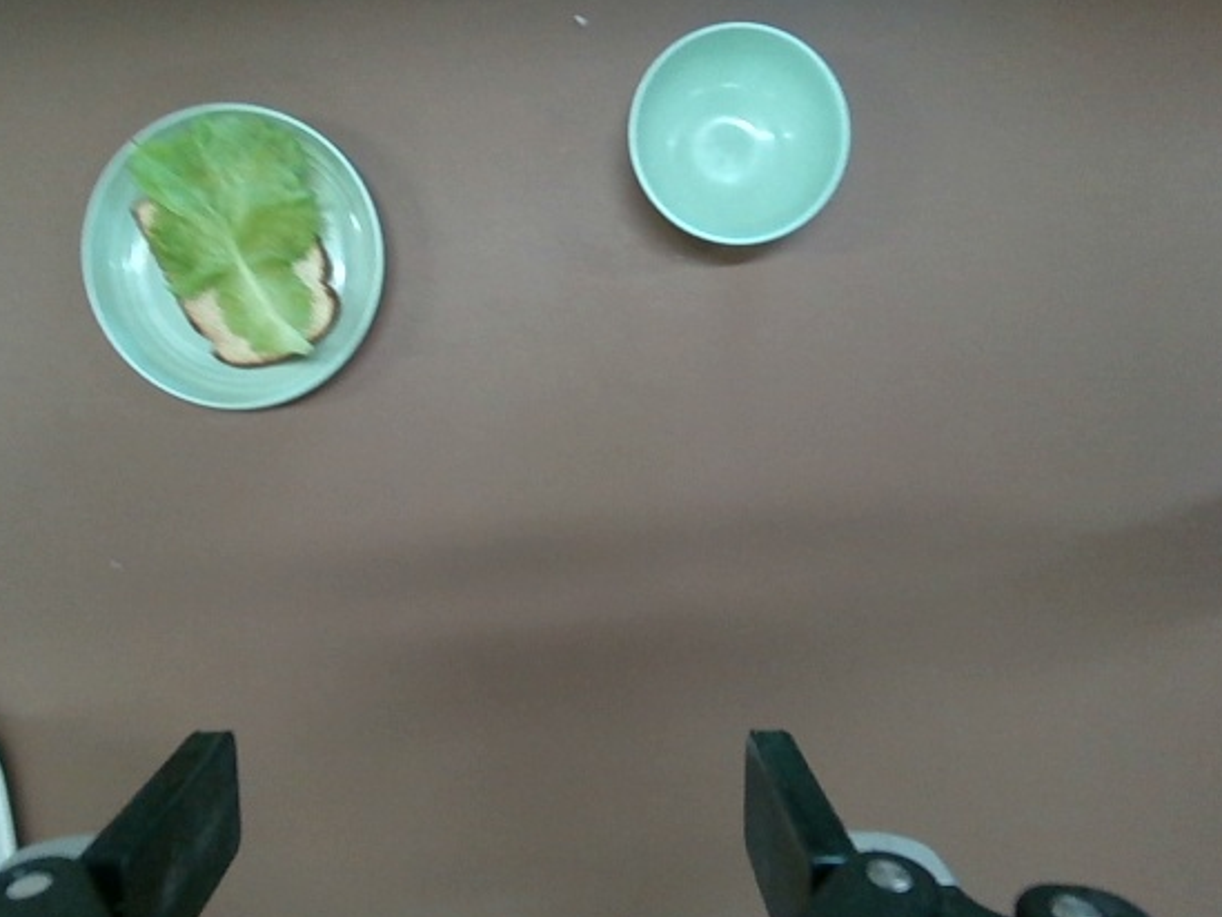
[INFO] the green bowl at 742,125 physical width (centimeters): 13.5
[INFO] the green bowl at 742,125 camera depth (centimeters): 56.4
